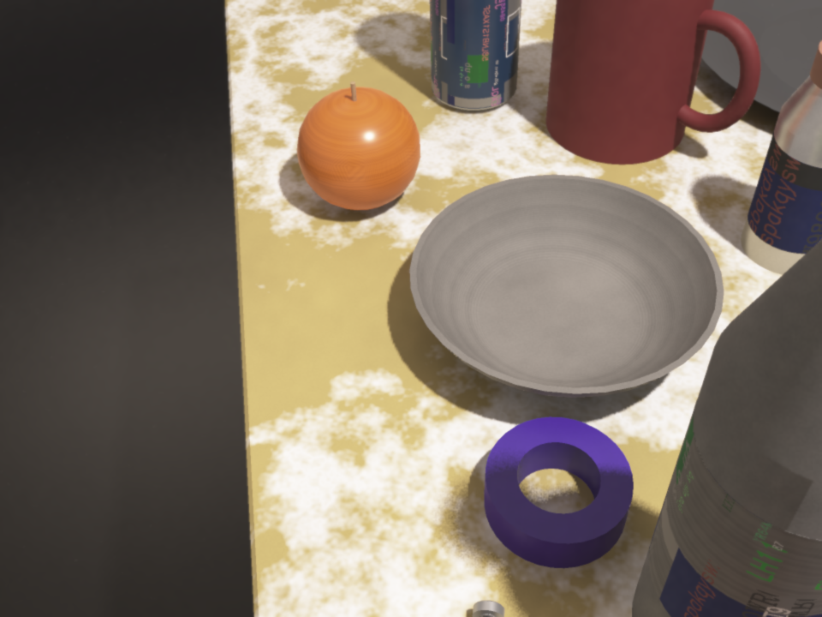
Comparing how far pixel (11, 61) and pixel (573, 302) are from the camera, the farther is pixel (11, 61).
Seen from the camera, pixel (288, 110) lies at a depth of 0.55 m.
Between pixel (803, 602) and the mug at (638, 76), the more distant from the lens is the mug at (638, 76).
